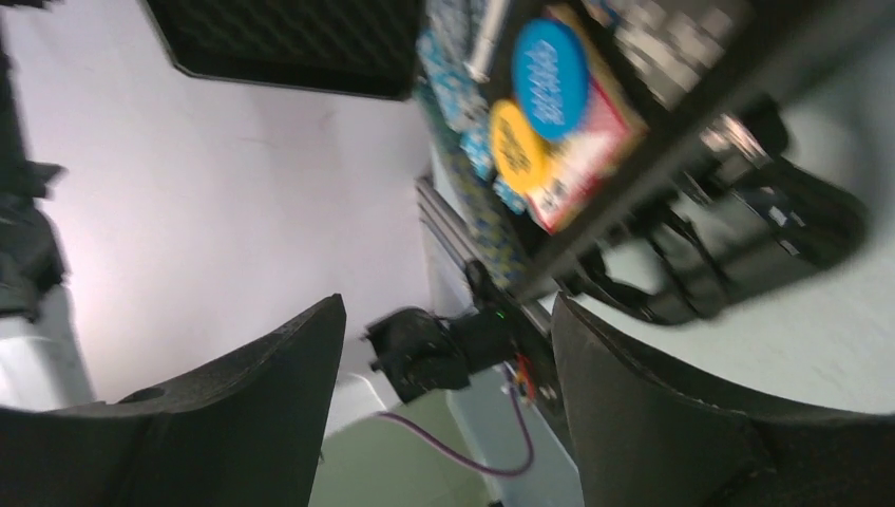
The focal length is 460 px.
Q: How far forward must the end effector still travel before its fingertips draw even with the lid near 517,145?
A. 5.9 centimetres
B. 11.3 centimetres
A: B
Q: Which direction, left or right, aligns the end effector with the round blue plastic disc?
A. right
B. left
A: A
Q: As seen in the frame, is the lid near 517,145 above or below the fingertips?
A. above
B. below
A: A
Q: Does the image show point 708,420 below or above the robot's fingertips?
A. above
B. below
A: B
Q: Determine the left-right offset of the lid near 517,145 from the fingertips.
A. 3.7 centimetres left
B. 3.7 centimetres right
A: B
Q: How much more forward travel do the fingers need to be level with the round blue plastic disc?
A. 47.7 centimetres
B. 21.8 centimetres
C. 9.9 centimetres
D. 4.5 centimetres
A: C
